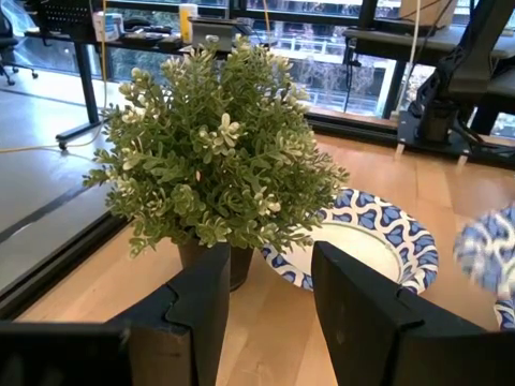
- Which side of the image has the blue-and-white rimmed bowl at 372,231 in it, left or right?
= right
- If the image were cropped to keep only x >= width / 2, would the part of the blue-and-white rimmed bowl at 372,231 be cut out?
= no
